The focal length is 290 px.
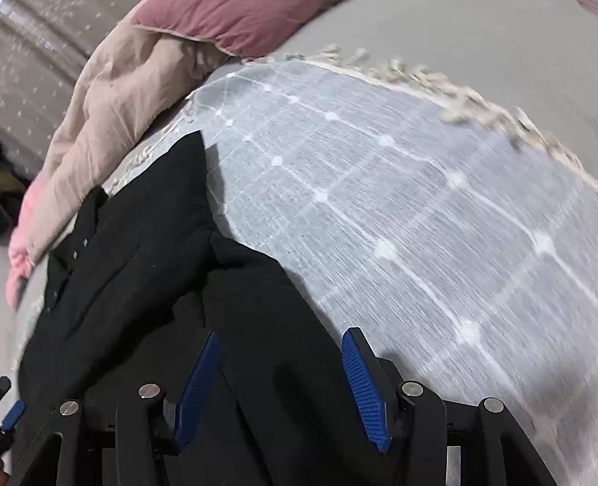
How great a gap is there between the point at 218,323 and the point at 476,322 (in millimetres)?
154

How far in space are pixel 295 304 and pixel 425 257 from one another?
0.08 m

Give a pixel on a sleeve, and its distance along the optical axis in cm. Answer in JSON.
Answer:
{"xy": [280, 329], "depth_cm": 15.6}

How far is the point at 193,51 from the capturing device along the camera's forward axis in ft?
1.65

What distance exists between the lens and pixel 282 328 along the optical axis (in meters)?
0.16

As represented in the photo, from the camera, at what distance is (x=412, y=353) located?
136 millimetres

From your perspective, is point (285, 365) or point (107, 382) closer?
point (285, 365)

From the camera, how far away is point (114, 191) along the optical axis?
19.01 inches

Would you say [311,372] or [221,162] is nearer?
[311,372]

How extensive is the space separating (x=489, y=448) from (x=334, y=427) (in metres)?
0.09

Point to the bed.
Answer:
(490, 16)

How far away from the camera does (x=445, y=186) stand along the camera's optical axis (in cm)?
17.3

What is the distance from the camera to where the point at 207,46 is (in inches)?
19.86

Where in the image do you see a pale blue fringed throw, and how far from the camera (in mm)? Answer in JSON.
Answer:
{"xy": [420, 193], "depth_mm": 180}

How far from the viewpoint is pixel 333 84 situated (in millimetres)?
289

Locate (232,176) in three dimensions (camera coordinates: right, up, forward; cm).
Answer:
(-7.0, 7.1, 29.5)

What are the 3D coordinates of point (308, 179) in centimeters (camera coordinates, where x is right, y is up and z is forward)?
(0.8, 5.3, 23.8)

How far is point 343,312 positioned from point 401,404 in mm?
99

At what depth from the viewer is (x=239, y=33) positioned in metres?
0.43

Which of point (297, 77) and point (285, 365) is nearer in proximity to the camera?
point (285, 365)
